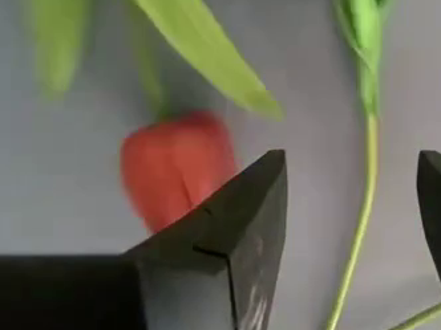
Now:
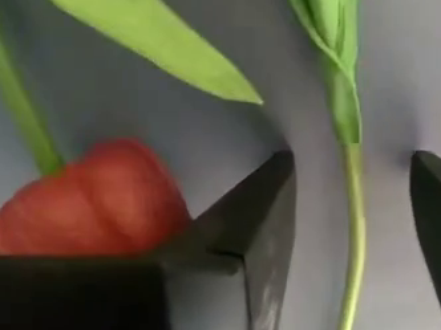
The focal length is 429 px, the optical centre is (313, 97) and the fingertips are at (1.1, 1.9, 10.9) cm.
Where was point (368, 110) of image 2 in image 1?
[387, 86]
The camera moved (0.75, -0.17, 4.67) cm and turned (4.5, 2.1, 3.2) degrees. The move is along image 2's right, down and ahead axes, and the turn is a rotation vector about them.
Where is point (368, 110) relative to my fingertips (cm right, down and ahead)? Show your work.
In image 1: (387, 86)
Lens distortion: small
With the camera's turn undone = (387, 86) rotated by (-4.5, -2.1, -3.2) degrees = (371, 116)
Parallax in y = 116 - 110 = 6 px, too small to triangulate
Estimated depth ≈ 10.5 cm
Right of the camera = (x - centre x) * depth / focal length = (368 - 313) * 10.5 / 429 = 1.3 cm
Down from the camera = (y - centre y) * depth / focal length = (110 - 97) * 10.5 / 429 = 0.3 cm
Offset = (right, down, depth) - fingertips = (1.3, 0.3, 10.5) - (1.1, 1.9, 10.9) = (0.2, -1.6, -0.4) cm
Would the fingertips close on that exact spot? maybe
